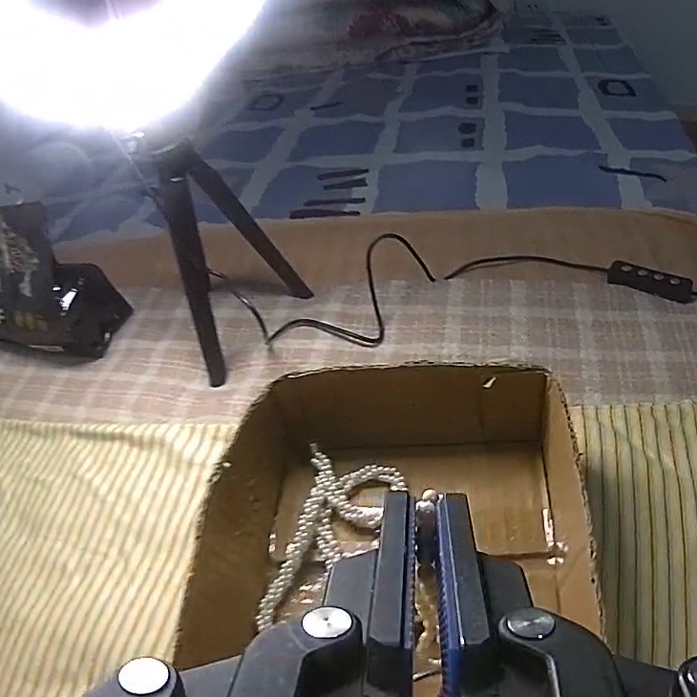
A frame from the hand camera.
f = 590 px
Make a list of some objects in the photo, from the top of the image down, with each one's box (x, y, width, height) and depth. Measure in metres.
black inline remote: [607, 260, 86, 44], 0.434 m
white pearl necklace: [256, 444, 151, 187], 0.317 m

